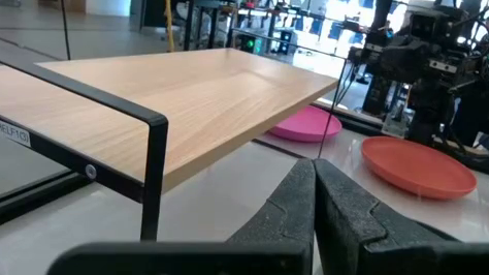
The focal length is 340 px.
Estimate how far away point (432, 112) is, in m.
0.704
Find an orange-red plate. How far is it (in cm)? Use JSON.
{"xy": [408, 163], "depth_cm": 63.5}
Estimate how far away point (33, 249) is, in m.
0.290
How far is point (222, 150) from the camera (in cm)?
21.7
